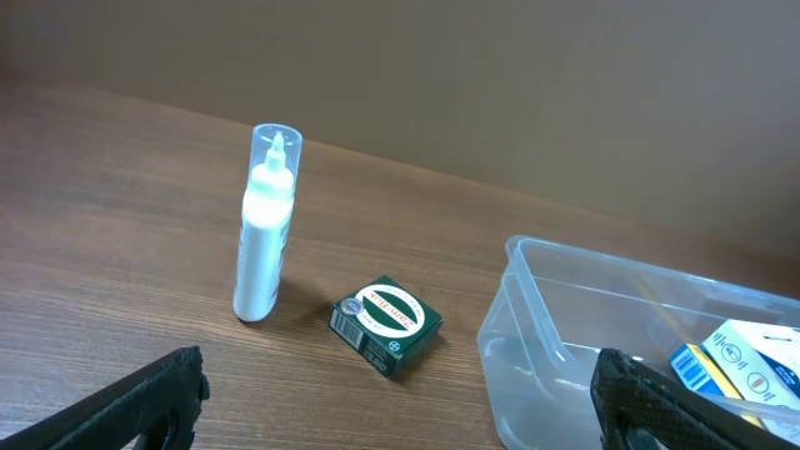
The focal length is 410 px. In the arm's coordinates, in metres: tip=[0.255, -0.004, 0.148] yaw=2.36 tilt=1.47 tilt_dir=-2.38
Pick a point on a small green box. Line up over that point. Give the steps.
Small green box: pixel (384, 323)
Going straight down, the gripper lands: below the image
Offset right in the image: about 0.026 m
Offset up in the image: about 0.151 m
Image right, in the arm's axes = (cos(yaw), sin(yaw)) = (cos(2.36), sin(2.36)) = (-0.710, 0.704)
Image up, in the arm's axes = (-sin(yaw), cos(yaw)) = (-0.704, -0.710)
Move = offset right * image right + offset up * image up = 0.026 * (-0.710, 0.704) + 0.151 * (-0.704, -0.710) = (-0.125, -0.089) m
Target = tip + move = (0.255, -0.004) + (-0.125, -0.089) = (0.130, -0.093) m
Distance to move = sqrt((-0.125)^2 + (-0.089)^2) = 0.153 m
Lined up to begin with (within 0.02 m)? 0.153 >= 0.02, so no
